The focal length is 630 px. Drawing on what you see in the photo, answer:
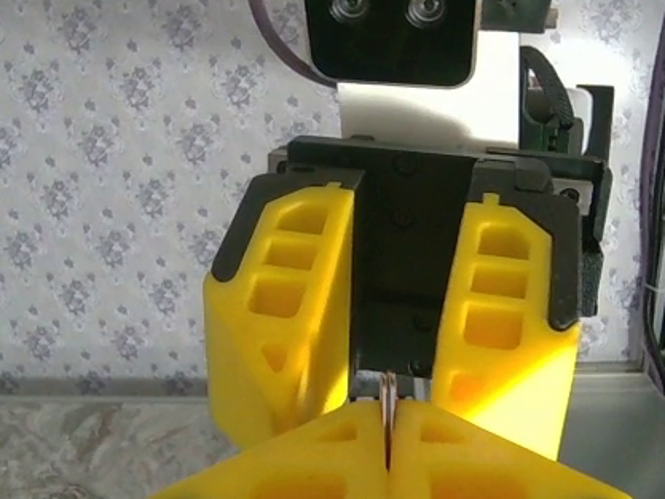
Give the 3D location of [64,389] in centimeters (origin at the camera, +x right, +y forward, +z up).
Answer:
(-35.6, 87.1, -18.6)

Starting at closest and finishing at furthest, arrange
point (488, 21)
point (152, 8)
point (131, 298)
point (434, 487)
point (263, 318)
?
point (434, 487) < point (263, 318) < point (488, 21) < point (152, 8) < point (131, 298)

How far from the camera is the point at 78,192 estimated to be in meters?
0.762

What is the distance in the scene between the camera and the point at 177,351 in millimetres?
834

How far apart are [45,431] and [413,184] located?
0.687 meters

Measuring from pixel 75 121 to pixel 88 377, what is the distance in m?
0.342

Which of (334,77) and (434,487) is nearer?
(434,487)

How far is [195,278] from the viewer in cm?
79.4

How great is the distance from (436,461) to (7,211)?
81.6cm

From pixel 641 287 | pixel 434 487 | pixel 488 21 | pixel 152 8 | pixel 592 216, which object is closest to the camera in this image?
pixel 434 487

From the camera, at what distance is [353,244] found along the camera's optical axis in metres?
0.153

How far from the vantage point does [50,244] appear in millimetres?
792

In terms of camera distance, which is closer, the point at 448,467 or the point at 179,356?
the point at 448,467

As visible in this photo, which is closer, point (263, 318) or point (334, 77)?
point (263, 318)

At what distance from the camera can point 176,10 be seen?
67.2 cm

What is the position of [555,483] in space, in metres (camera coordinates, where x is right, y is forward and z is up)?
(0.024, 0.067, -0.025)

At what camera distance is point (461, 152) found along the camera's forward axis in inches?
6.42

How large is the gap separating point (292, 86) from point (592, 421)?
498 millimetres

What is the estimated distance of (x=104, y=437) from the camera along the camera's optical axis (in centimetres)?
70.8

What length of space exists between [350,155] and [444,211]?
2.9 cm

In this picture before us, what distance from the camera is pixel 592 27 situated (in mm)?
636

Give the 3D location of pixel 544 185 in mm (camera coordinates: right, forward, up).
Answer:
(51, 147, 15)

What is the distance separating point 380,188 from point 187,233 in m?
0.633
